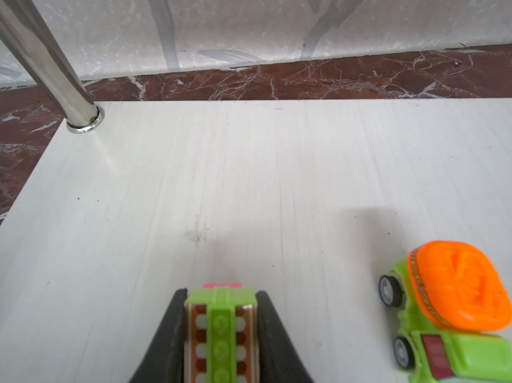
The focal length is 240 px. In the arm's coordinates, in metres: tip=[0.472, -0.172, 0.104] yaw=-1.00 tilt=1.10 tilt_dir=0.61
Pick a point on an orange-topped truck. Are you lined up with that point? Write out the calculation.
Orange-topped truck: pixel (452, 308)
Where the gripper would land if it went straight down: (226, 307)
Gap right in the picture ≈ 0.081 m
Gap up in the picture ≈ -0.002 m
Picture right, in the arm's axes = (cos(yaw), sin(yaw)) = (cos(-1.00), sin(-1.00)) = (0.540, -0.841)
Picture up, in the arm's axes = (-sin(yaw), cos(yaw)) = (0.841, 0.540)
Move = gap right × picture right + gap up × picture up = 0.081 × (0.540, -0.841) + (-0.002) × (0.841, 0.540) = (0.042, -0.069) m
Goal = tip + move = (0.472, -0.172) + (0.042, -0.069) = (0.514, -0.241) m
Distance to move = √(0.042² + (-0.069)²) = 0.081 m
Lined up (within 0.02 m)? 0.081 ≥ 0.02, so no
